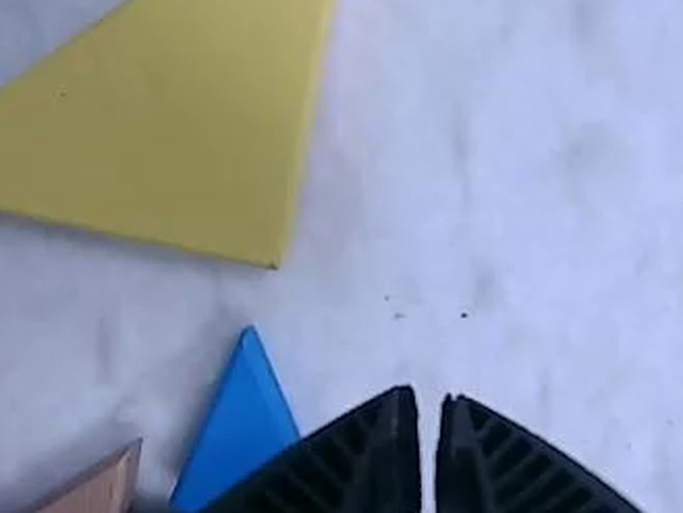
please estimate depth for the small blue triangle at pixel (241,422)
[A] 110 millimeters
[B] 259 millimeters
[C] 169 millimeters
C
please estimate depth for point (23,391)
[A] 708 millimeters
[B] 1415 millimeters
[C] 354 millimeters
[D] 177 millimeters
D
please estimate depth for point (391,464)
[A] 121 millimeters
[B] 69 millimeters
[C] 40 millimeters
A
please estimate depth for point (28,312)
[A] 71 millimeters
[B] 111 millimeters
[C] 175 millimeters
C
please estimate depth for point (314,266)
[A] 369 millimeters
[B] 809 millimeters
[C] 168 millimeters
C
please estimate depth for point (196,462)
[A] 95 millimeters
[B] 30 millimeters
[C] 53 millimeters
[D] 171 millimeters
D
